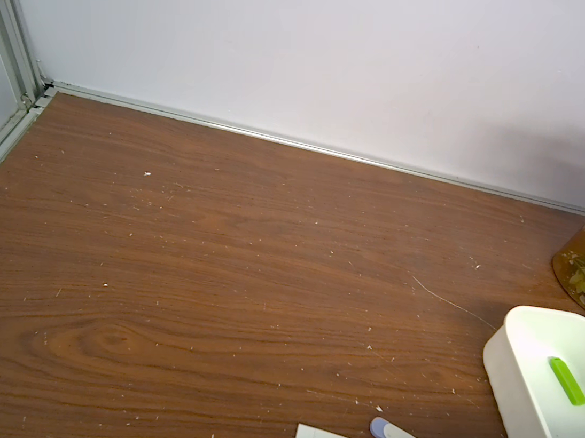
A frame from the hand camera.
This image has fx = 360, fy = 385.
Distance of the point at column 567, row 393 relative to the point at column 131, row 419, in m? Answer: 0.484
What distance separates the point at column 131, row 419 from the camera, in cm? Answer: 30.0
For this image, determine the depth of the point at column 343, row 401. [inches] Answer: 13.7
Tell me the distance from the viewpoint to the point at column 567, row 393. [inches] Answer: 15.8
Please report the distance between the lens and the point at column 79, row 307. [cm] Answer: 35.6
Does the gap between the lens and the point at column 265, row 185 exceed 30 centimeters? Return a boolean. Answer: true
